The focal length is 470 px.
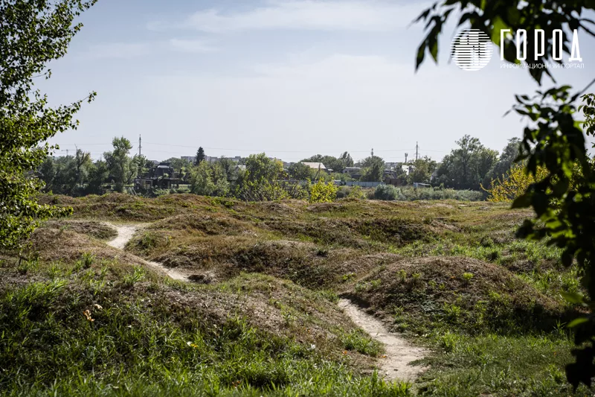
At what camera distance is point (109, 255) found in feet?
47.1

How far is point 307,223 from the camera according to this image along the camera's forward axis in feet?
85.0

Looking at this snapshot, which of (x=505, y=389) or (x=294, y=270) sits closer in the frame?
(x=505, y=389)

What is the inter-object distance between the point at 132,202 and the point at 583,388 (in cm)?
2974

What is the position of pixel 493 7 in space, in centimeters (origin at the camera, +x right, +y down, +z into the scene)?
(84, -82, 204)

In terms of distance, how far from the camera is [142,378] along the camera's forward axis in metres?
6.19

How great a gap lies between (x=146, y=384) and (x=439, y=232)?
21470mm

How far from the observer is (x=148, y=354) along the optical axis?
276 inches

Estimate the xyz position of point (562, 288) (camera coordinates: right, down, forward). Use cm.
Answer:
(758, 257, 1352)

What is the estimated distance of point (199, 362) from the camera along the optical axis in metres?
7.00

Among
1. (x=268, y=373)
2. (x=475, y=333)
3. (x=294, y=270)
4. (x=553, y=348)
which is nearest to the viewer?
(x=268, y=373)

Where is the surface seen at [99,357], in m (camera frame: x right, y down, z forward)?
(-2.80, 2.25, 6.68)

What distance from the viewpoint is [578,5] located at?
2225 millimetres

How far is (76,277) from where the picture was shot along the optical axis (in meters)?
9.35

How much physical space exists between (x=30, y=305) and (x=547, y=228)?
25.4 ft

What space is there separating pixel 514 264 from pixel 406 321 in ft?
22.0

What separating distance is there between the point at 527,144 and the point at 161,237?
66.7 feet

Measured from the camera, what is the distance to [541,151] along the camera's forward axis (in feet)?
6.65

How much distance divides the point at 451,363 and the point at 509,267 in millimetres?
9457

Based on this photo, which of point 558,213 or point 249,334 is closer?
point 558,213

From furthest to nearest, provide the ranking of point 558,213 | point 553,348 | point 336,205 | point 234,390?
point 336,205
point 553,348
point 234,390
point 558,213

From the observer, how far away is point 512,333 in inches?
401

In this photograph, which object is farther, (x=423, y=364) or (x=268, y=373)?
(x=423, y=364)
